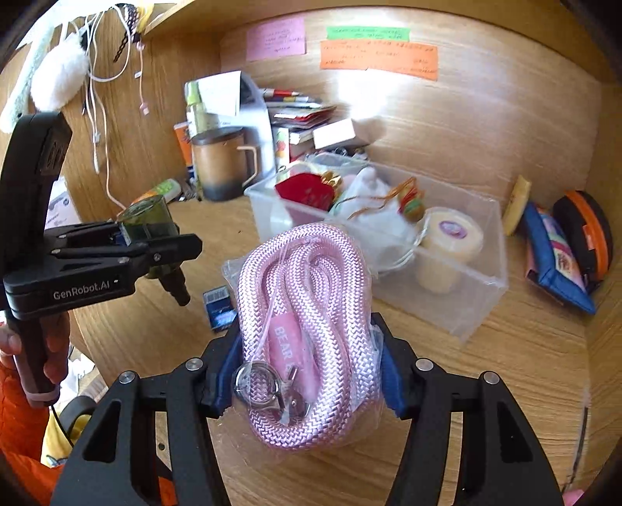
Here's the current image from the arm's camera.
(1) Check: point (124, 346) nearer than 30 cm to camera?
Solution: Yep.
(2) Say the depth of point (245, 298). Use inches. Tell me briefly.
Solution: Seen from the camera, point (245, 298) lies at a depth of 4.3 in.
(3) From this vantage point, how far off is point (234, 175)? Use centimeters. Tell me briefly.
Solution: Point (234, 175) sits 36.4 cm from the camera.
